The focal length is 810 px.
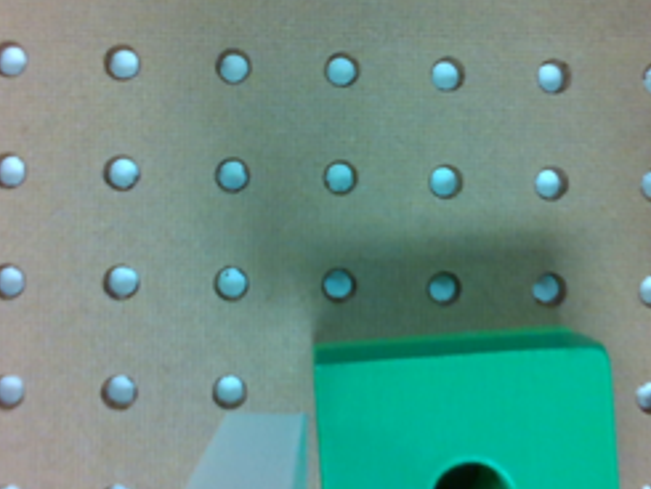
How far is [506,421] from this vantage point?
16.4cm

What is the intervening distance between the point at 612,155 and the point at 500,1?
0.045 metres

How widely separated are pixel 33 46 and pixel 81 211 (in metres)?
0.039

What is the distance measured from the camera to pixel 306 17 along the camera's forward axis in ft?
0.624

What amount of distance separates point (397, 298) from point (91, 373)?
0.240ft

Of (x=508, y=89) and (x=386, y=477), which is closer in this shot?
(x=386, y=477)

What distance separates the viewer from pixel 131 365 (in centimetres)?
19.2

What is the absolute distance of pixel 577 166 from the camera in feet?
0.634

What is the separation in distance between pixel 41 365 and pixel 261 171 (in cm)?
6.8

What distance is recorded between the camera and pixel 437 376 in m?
0.163

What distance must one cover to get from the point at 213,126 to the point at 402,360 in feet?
0.233

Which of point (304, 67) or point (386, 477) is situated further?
point (304, 67)

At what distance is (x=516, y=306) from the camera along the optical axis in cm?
19.4

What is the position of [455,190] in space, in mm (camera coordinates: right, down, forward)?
(31, -13, 194)

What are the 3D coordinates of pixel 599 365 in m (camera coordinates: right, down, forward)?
(0.055, 0.024, 0.164)

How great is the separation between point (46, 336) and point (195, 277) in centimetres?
3.6

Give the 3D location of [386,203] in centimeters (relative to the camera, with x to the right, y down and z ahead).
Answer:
(1.4, -1.0, 19.2)

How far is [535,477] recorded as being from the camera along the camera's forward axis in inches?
6.47

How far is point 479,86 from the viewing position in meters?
0.192

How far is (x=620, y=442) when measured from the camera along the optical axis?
7.72 inches

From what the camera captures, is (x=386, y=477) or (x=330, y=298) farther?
(x=330, y=298)
